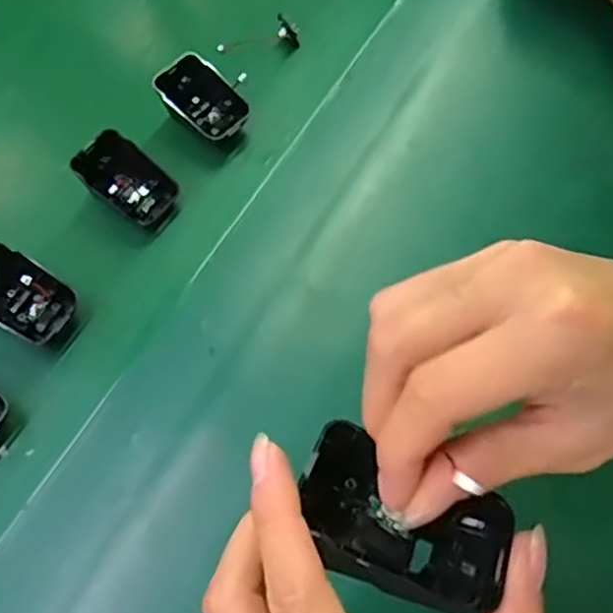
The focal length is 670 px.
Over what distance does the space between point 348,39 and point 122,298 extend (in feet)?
0.981

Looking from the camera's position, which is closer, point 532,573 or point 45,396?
point 532,573

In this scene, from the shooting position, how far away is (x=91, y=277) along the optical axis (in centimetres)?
46.5

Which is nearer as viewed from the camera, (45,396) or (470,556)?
(470,556)

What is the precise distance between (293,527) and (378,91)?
38.4cm

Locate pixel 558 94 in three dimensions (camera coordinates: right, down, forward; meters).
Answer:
(0.196, -0.166, 0.517)

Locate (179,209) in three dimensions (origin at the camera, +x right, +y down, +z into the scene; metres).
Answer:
(-0.091, -0.070, 0.470)

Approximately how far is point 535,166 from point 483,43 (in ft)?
0.471

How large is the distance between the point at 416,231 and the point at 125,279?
20.4cm

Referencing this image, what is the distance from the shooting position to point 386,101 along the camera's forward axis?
0.503 m

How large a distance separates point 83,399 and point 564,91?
0.424m

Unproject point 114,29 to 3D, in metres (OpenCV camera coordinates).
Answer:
(-0.238, -0.345, 0.794)

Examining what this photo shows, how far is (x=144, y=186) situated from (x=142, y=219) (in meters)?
0.024

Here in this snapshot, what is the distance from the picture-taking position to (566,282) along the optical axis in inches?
7.62

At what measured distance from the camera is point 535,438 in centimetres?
21.8

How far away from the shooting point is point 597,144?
489 mm

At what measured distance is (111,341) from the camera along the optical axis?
45.0 cm

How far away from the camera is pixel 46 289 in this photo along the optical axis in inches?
16.49

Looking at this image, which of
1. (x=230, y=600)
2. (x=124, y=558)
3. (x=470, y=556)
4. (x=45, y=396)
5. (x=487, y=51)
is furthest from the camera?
(x=487, y=51)

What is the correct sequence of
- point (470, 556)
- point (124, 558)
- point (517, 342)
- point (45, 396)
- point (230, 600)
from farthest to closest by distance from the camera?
point (45, 396) > point (124, 558) > point (470, 556) > point (230, 600) > point (517, 342)

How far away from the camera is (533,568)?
0.723ft

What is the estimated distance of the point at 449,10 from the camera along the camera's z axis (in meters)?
0.563

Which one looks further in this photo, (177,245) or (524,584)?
(177,245)
